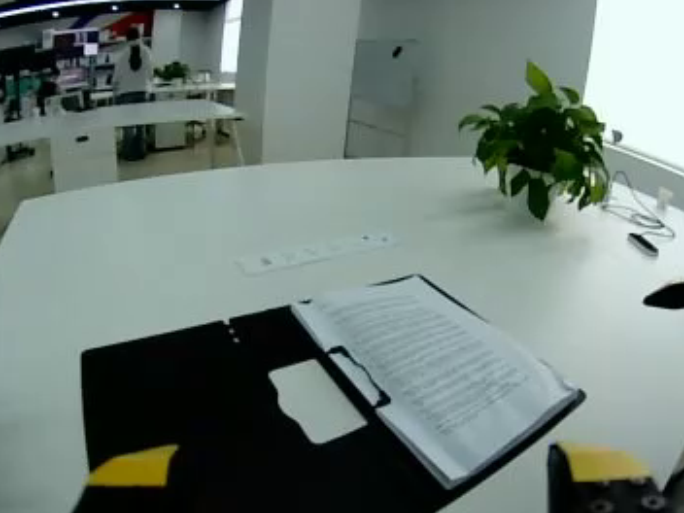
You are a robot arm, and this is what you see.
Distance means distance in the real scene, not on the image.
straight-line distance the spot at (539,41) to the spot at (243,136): 91 inches
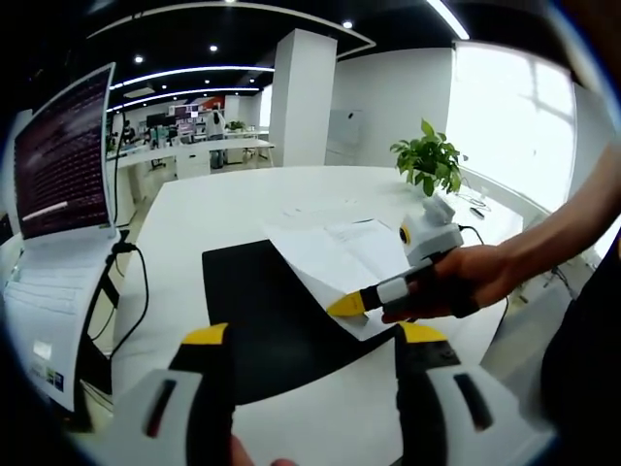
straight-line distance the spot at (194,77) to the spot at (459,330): 283 inches
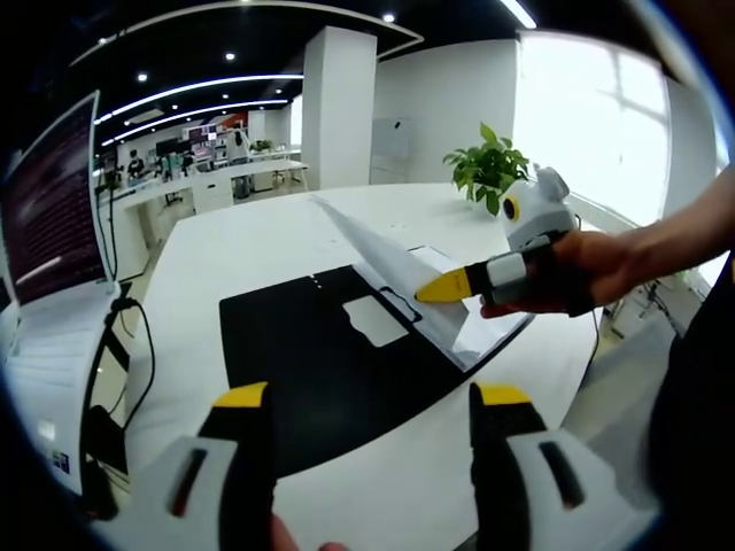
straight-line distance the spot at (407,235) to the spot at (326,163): 96 inches
